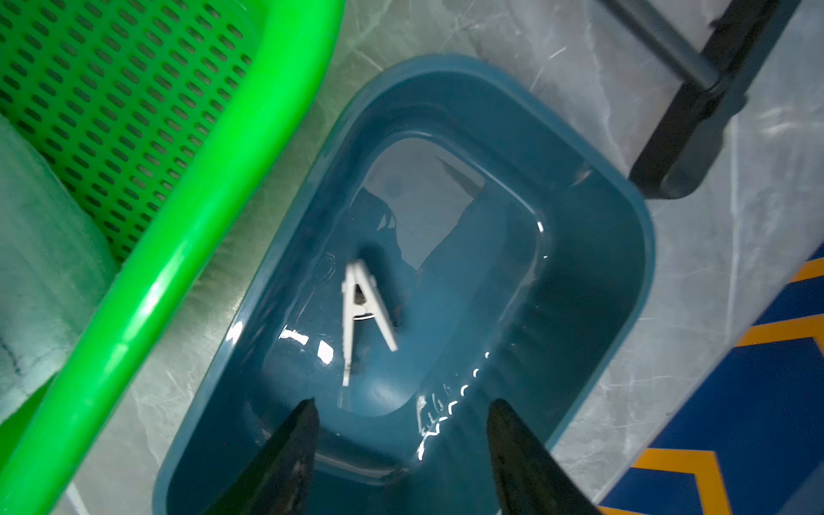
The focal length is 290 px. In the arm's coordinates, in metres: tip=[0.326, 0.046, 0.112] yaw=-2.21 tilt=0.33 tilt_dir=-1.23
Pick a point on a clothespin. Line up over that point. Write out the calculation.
Clothespin: pixel (361, 312)
Going straight down, the gripper lands at: (379, 312)
Error right in the image: about -0.012 m
Error up in the image: about -0.001 m
Image right, in the arm's axes = (cos(yaw), sin(yaw)) = (cos(-2.21), sin(-2.21)) = (-0.597, -0.803)
Image up, in the arm's axes = (-sin(yaw), cos(yaw)) = (0.803, -0.597)
Move = error right * image right + error up * image up = -0.012 * (-0.597, -0.803) + (-0.001) * (0.803, -0.597) = (0.006, 0.010) m
Target = tip + move = (0.326, 0.046) + (0.006, 0.010) = (0.332, 0.056) m
Distance to move = sqrt(0.006^2 + 0.010^2) = 0.012 m
Lined up already (within 0.02 m)? 0.012 < 0.02, so yes
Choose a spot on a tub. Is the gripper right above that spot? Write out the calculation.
Tub: pixel (615, 249)
Going straight down, the gripper lands at: (379, 312)
Error right in the image: about 0.118 m
Error up in the image: about 0.040 m
Image right, in the arm's axes = (cos(yaw), sin(yaw)) = (cos(-2.21), sin(-2.21)) = (-0.597, -0.803)
Image up, in the arm's axes = (-sin(yaw), cos(yaw)) = (0.803, -0.597)
Move = error right * image right + error up * image up = 0.118 * (-0.597, -0.803) + 0.040 * (0.803, -0.597) = (-0.038, -0.119) m
Target = tip + move = (0.326, 0.046) + (-0.038, -0.119) = (0.288, -0.073) m
Distance to move = sqrt((-0.038)^2 + (-0.119)^2) = 0.125 m
Lined up (within 0.02 m)? 0.125 >= 0.02, so no
